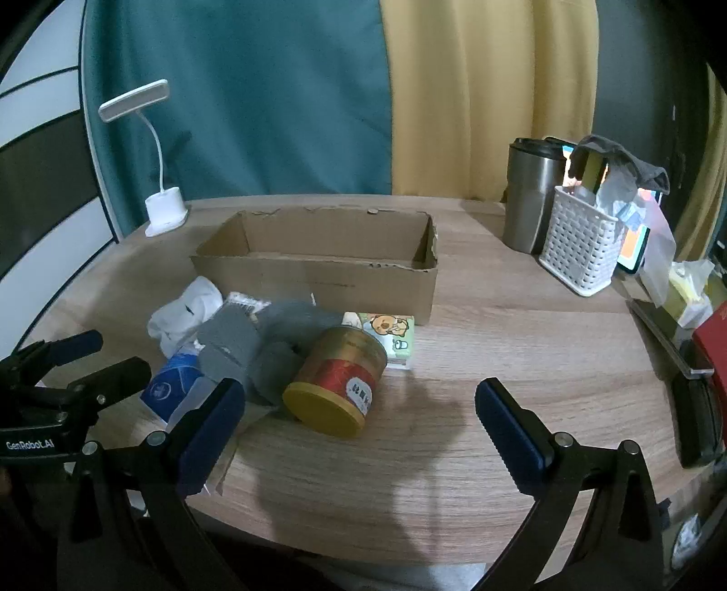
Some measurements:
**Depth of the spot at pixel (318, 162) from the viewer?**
53.0 cm

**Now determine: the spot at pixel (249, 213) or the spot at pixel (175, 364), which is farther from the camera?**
the spot at pixel (249, 213)

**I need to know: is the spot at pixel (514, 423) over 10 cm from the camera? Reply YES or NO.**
NO

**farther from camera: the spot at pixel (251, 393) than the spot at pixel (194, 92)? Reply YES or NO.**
NO

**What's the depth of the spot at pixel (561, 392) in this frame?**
18.8 cm

